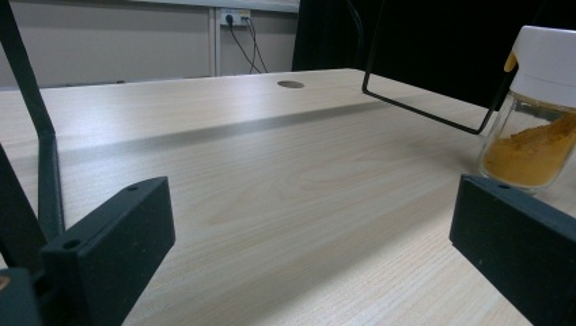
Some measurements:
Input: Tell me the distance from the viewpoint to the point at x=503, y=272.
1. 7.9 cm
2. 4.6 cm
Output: 1.
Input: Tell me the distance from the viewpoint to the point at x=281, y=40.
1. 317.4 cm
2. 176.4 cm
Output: 2.
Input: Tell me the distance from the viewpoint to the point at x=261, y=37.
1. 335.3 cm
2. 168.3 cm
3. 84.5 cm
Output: 2.
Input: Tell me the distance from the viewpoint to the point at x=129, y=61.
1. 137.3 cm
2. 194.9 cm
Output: 1.
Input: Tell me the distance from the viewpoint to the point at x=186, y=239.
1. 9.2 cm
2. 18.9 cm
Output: 2.
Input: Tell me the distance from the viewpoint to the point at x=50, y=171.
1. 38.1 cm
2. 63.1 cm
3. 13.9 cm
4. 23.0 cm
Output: 4.
